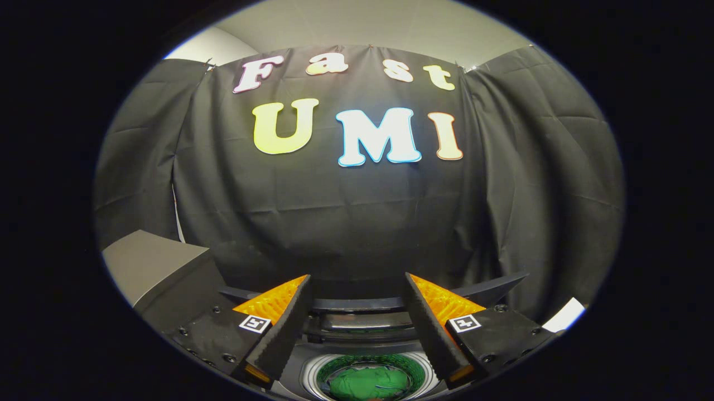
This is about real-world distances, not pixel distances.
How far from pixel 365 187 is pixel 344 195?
0.094m

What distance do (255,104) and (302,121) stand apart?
0.307 meters

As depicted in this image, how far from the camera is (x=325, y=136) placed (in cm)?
73.7

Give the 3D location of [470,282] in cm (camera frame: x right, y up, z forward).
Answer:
(60.2, -46.6, 79.3)

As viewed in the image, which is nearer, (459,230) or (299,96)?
(299,96)

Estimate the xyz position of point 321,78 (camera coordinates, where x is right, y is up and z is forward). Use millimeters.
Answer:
(-209, 780, 704)

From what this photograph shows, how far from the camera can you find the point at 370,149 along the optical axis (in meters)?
0.745

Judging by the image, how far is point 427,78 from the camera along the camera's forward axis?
0.743 meters

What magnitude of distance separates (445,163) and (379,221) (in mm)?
452

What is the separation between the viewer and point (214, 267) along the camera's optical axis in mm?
209

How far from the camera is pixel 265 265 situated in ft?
2.504

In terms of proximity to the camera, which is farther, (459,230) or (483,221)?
(459,230)

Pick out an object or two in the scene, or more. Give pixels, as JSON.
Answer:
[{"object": "box", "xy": [150, 267]}, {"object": "clothes", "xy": [368, 383]}, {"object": "washing machine", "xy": [313, 374]}]

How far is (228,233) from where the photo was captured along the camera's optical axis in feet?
2.296

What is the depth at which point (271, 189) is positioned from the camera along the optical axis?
0.726m

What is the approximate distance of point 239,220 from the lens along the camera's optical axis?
716 millimetres

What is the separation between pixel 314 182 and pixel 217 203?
49.8 cm
